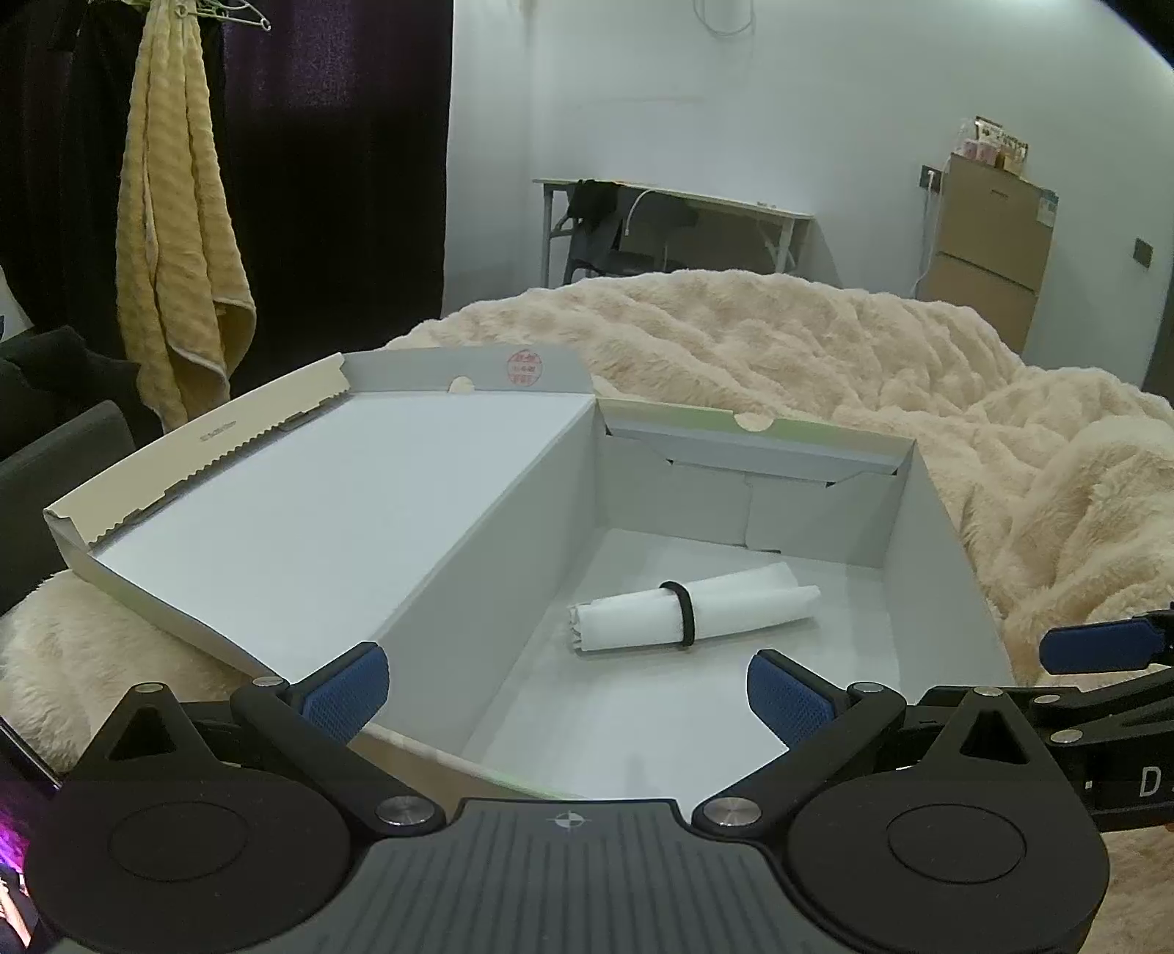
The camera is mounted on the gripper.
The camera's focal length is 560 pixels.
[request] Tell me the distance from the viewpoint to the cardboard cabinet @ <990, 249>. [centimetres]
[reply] 116.9 centimetres
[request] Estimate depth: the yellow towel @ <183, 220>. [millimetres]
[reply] 759 millimetres
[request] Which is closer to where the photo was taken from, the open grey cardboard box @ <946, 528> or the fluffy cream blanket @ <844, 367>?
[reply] the open grey cardboard box
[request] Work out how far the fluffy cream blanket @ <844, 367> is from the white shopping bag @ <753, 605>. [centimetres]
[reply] 56.7 centimetres
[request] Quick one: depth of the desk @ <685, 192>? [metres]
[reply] 1.602 metres
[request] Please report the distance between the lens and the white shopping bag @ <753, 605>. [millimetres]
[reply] 353 millimetres
